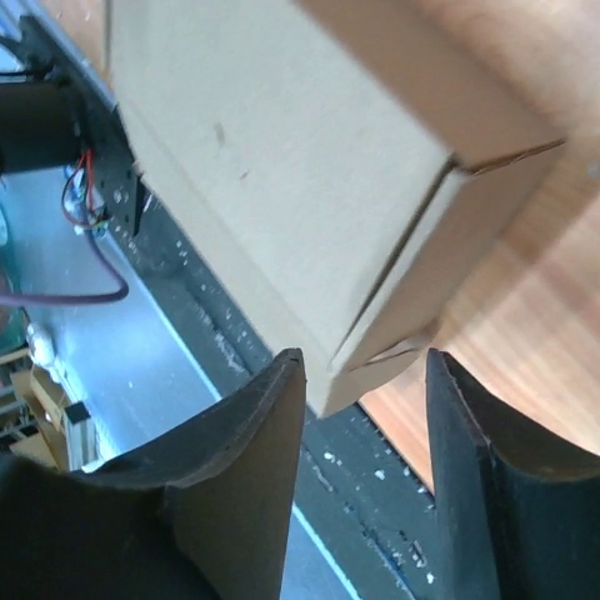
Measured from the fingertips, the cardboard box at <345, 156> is 5.6 cm away.
